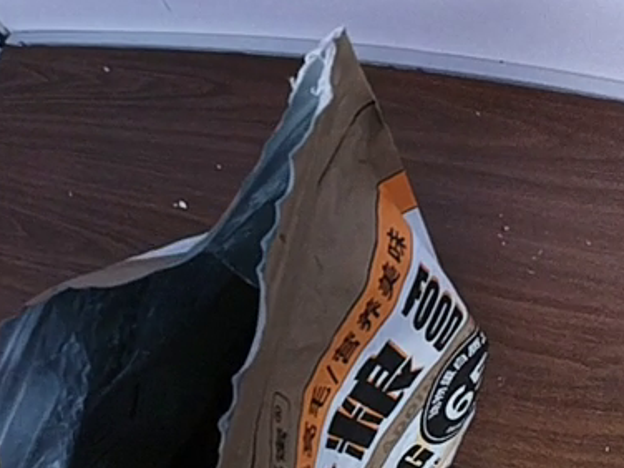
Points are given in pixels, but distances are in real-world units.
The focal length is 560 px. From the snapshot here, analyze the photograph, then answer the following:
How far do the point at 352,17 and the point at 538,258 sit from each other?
0.280 metres

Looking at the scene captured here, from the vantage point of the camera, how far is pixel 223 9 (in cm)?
54.8

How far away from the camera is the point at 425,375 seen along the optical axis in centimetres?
22.0

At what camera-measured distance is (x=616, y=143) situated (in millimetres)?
444

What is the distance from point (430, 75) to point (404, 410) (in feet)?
1.215

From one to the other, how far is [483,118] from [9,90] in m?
0.550

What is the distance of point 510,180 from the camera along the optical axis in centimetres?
45.0

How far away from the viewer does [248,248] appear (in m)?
0.123

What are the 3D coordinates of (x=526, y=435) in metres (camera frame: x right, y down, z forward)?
(0.157, 0.144, 0.370)

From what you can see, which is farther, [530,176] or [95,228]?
[95,228]

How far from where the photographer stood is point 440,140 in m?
0.476

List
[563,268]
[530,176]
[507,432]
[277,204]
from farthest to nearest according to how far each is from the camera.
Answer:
[530,176], [563,268], [507,432], [277,204]

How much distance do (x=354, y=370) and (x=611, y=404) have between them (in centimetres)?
29.7

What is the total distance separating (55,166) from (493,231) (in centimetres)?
43.2

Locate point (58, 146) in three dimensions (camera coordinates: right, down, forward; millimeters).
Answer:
(-270, -92, 555)

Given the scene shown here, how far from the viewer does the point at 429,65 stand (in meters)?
0.512

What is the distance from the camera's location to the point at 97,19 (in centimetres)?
61.4

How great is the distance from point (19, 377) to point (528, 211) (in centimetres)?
40.7

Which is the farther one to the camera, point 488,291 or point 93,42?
point 93,42

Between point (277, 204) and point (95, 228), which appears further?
point (95, 228)

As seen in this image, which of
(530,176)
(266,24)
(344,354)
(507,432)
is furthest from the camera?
(266,24)

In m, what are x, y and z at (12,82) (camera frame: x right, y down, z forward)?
(-0.372, -0.189, 0.616)

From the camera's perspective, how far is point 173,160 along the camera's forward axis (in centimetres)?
51.7
